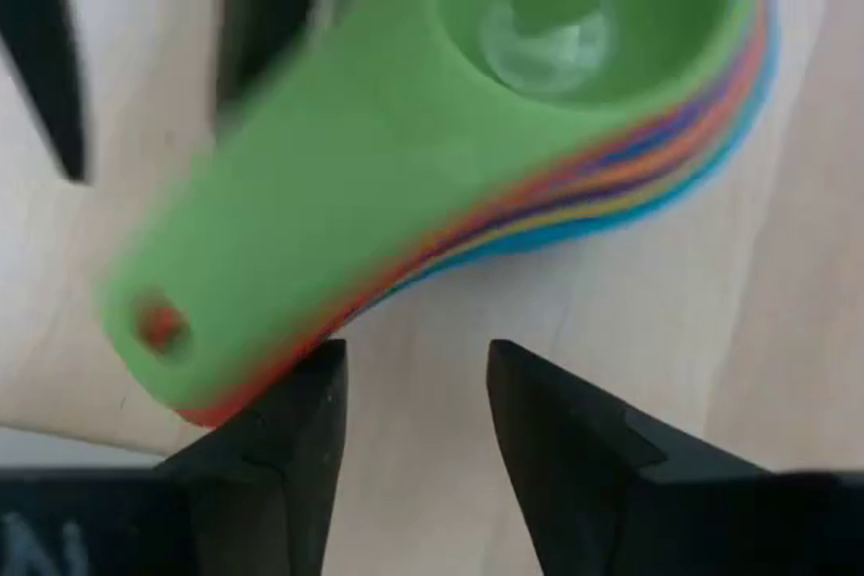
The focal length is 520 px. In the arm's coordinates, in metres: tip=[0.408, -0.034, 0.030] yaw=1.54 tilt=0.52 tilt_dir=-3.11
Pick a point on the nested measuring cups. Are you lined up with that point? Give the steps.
Nested measuring cups: at (530, 130)
Going straight down, the gripper lands at: (412, 375)
Gap right in the image ~ 0.016 m
Gap up in the image ~ 0.038 m
Image right, in the arm's axes = (cos(yaw), sin(yaw)) = (cos(1.54), sin(1.54)) = (0.031, 1.000)
Image up, in the arm's axes = (-sin(yaw), cos(yaw)) = (-1.000, 0.031)
Move = gap right * image right + gap up * image up = 0.016 * (0.031, 1.000) + 0.038 * (-1.000, 0.031) = (-0.038, 0.017) m
New position = tip + move = (0.408, -0.034) + (-0.038, 0.017) = (0.370, -0.017) m
Distance to move = sqrt((-0.038)**2 + 0.017**2) = 0.042 m
Lined up (within 0.02 m)? 0.042 >= 0.02, so no
